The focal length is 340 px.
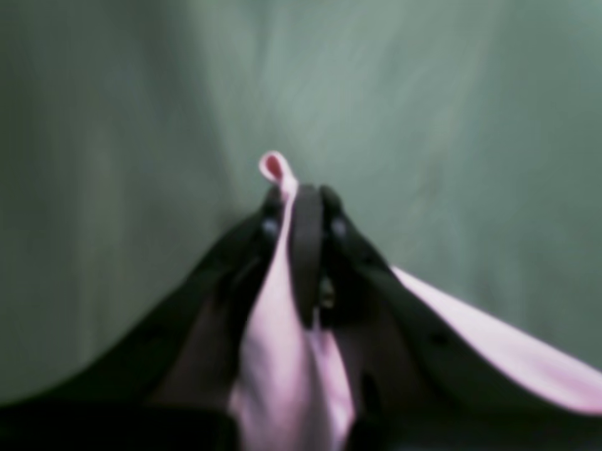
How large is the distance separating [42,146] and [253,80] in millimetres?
85

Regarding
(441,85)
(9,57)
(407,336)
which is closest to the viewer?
(407,336)

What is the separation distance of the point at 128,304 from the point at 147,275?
0.01m

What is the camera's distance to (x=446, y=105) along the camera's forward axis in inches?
6.09

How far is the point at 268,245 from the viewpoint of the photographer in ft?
0.33

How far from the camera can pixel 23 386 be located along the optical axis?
12.3 centimetres

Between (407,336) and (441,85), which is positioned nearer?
(407,336)

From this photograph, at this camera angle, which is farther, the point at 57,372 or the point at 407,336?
the point at 57,372

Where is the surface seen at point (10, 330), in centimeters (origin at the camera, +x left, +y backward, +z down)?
(10.8, -12.3, 3.9)

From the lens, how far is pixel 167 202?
0.438 ft

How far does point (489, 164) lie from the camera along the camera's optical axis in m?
0.16

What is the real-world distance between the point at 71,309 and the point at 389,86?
15.8cm

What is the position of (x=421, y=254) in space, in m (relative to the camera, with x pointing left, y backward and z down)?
(-0.052, -0.150, 0.013)

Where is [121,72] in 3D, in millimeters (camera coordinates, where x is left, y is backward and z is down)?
(70, -131, -60)

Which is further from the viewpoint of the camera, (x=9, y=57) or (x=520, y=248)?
(x=520, y=248)

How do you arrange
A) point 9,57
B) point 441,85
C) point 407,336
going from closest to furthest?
point 407,336 → point 9,57 → point 441,85

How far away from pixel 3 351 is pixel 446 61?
21.6 centimetres

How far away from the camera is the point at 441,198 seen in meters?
0.15

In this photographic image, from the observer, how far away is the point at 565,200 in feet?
0.54

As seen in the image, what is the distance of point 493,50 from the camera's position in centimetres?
15.9

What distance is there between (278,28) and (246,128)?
0.147 ft

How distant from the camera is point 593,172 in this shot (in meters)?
0.17

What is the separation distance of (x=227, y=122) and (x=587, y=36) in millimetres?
181
